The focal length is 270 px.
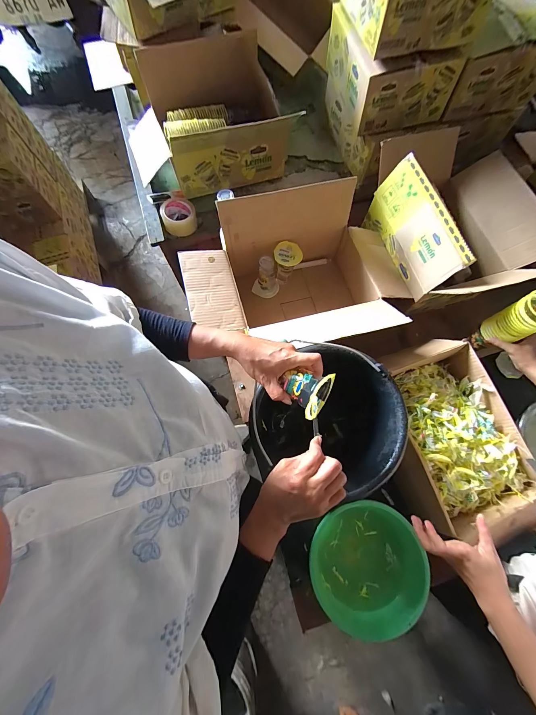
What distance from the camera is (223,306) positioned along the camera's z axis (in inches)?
24.64

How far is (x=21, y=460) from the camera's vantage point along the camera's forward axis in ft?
0.499

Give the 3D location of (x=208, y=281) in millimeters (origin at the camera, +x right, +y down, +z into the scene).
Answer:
(-143, -181, 641)

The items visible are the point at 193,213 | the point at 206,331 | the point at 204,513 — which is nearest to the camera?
the point at 204,513

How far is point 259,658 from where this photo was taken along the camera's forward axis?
96.1 centimetres

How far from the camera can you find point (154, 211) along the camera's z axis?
2.576 ft

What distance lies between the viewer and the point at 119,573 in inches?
6.99

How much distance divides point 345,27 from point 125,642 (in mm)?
1199

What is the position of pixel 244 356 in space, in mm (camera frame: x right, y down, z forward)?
(-35, -1, 395)

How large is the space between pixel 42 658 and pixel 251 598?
277 mm

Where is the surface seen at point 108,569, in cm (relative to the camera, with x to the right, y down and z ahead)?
(-10.3, 13.7, 17.3)

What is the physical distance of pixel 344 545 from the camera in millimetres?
592

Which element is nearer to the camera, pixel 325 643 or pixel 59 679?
pixel 59 679

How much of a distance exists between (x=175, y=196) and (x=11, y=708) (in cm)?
95.2

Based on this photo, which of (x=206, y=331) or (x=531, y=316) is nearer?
(x=206, y=331)

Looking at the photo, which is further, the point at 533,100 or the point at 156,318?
the point at 533,100

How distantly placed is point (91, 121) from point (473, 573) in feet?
10.089

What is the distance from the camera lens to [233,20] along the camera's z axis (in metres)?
0.816

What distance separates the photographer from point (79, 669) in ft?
0.482

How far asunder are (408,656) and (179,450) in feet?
4.957

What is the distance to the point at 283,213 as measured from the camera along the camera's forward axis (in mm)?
650

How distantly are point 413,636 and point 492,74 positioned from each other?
1899 mm

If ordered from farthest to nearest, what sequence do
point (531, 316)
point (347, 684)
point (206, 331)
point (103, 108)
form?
point (103, 108), point (347, 684), point (531, 316), point (206, 331)
